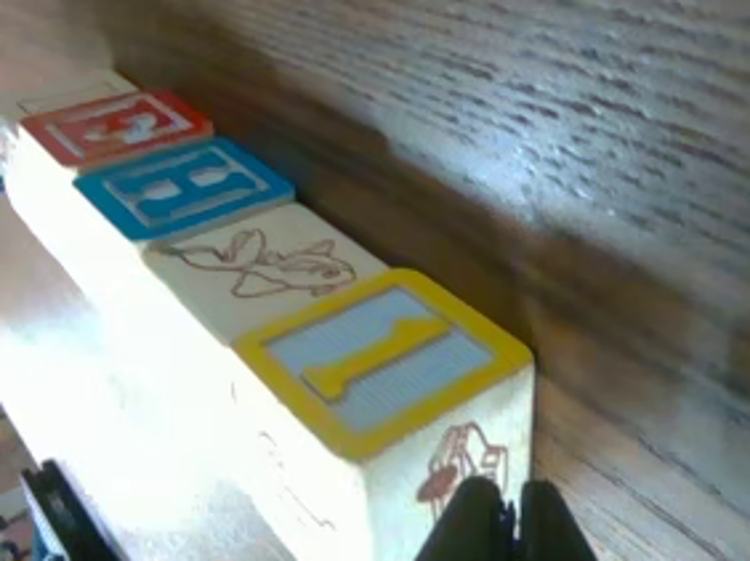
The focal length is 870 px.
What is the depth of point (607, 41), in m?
0.089
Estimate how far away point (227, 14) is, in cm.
15.3
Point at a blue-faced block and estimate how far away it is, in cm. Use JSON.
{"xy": [195, 184], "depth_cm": 15.2}
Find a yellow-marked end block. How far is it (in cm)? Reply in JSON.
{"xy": [389, 352], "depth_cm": 11.4}
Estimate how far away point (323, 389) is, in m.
0.108
